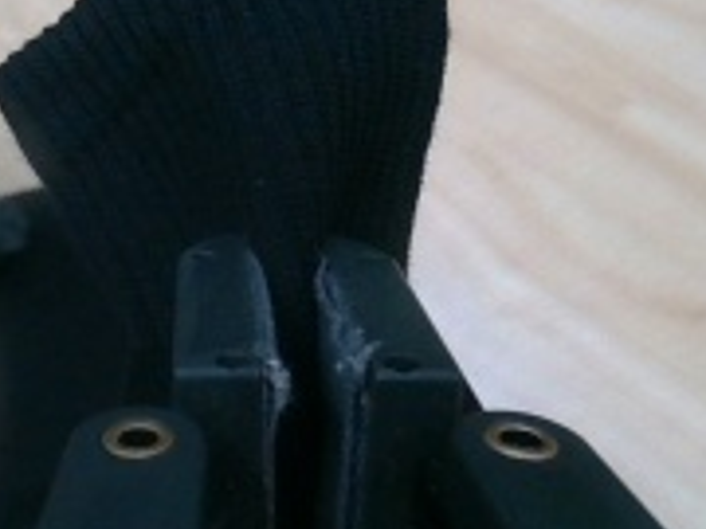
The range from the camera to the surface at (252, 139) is 9.8 cm.
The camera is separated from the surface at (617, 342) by 28.9 cm.
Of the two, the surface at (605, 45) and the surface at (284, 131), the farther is the surface at (605, 45).
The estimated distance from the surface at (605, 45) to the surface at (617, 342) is 14.1 cm.
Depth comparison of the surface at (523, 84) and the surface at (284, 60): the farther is the surface at (523, 84).
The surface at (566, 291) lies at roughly 29.9 cm from the camera.
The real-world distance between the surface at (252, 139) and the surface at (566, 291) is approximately 21.8 cm.
